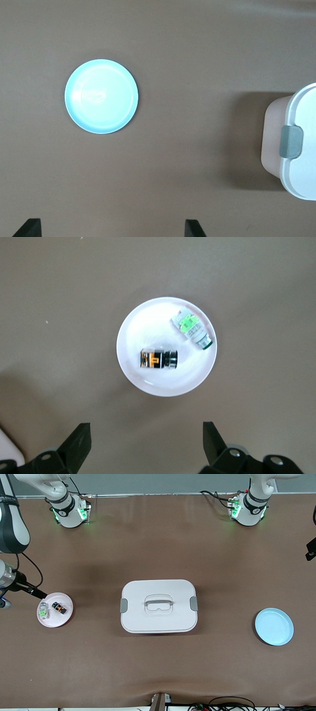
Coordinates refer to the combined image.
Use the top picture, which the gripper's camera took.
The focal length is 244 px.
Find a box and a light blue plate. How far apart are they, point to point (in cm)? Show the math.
Box: at (308, 145), depth ≈ 47.6 cm
Light blue plate: at (101, 96), depth ≈ 62.3 cm
Gap in the image plane ≈ 44.0 cm
Depth gap = 62.3 − 47.6 = 14.7 cm
Total distance = √(gap in the image plane² + depth gap²) = √(44.0² + 14.7²) = 46.4 cm
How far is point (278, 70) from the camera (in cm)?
60.9
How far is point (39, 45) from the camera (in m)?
0.620
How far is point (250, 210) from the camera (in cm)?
65.5
